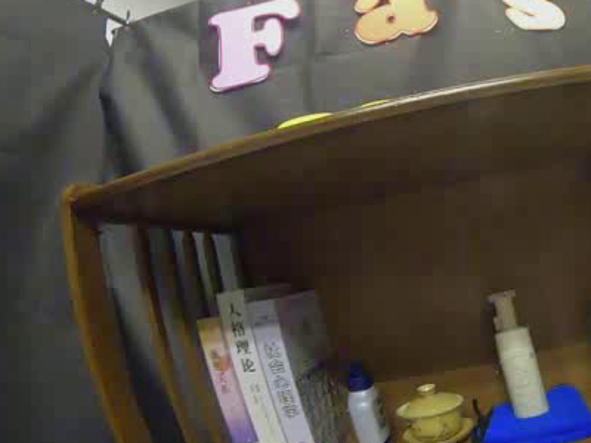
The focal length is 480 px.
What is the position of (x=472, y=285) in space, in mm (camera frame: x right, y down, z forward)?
(234, 99, 612)

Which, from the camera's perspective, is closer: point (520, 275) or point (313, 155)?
point (313, 155)

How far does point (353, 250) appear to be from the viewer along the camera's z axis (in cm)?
67.3

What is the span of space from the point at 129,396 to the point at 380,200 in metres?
0.438

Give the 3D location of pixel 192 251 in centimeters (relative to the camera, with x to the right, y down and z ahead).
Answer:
(-12.7, 3.9, 58.4)

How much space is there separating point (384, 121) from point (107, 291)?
0.291 m

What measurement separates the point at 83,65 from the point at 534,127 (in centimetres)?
130.9

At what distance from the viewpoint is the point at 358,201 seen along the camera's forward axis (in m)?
0.646

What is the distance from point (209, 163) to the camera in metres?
0.367

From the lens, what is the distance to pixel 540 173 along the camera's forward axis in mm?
597

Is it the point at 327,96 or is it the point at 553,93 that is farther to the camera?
the point at 327,96

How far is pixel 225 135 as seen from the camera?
50.29 inches

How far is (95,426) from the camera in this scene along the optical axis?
34.81 inches

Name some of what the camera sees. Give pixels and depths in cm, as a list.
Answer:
- blue cloth (537,423): 45.2 cm
- lidded yellow cup (433,415): 48.9 cm
- pump bottle (519,361): 50.0 cm
- small white bottle (368,412): 51.7 cm
- wooden cabinet (433,211): 64.2 cm

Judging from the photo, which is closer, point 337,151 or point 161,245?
point 337,151

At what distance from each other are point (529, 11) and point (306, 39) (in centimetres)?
64.3

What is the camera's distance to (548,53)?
3.646ft

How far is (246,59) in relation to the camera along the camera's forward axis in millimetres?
1311
